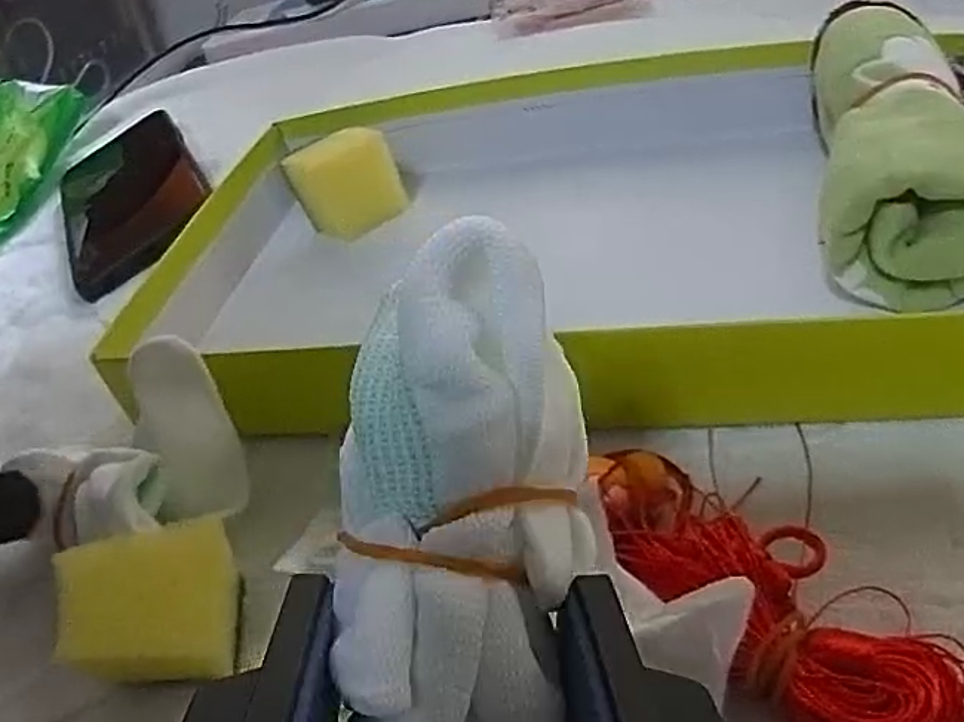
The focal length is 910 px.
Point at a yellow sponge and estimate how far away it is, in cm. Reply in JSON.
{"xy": [343, 178], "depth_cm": 32.0}
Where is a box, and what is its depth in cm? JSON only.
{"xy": [656, 184], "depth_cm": 29.9}
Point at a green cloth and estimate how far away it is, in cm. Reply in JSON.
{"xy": [920, 218], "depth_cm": 20.3}
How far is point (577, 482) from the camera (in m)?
0.114
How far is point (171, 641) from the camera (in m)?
0.188
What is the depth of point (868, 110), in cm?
22.6
